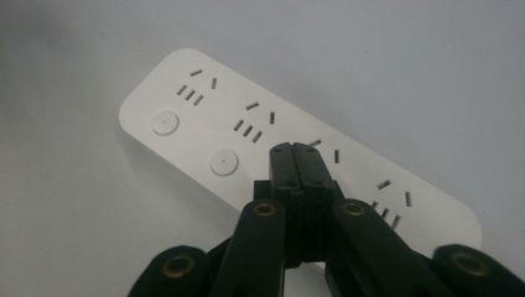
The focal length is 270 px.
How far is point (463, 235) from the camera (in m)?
0.131
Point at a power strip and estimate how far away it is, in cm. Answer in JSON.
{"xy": [211, 120], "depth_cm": 15.5}
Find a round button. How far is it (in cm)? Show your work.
Position in the image: (224, 161)
Edge pixels: (211, 162), (237, 162)
Span in pixels = 237 − 211 = 26 px
True span ≈ 1.4 cm
Depth = focal length × true span / span in pixels = 270 × 1.4 / 26 = 14.5 cm
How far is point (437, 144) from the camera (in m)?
0.182
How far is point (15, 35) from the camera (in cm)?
21.8
